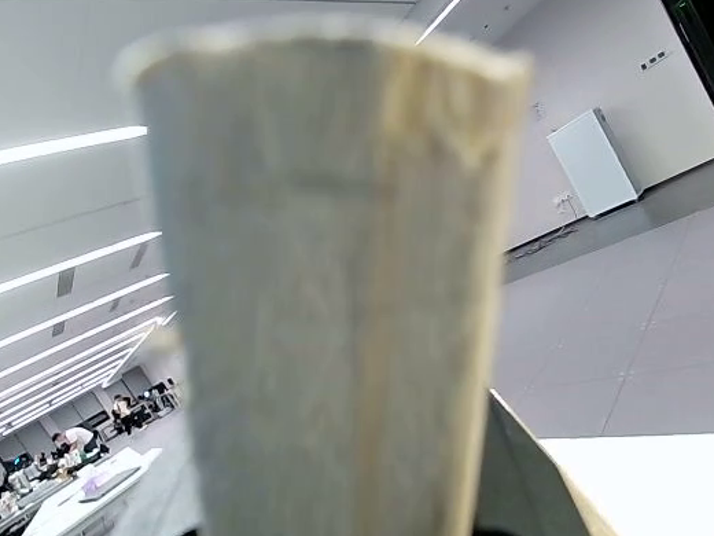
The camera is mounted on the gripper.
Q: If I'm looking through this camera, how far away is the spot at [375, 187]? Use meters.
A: 0.052 metres
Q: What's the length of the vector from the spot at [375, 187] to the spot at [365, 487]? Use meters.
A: 0.040 metres
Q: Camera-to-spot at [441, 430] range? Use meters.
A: 0.056 metres
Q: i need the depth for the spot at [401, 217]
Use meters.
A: 0.053 metres
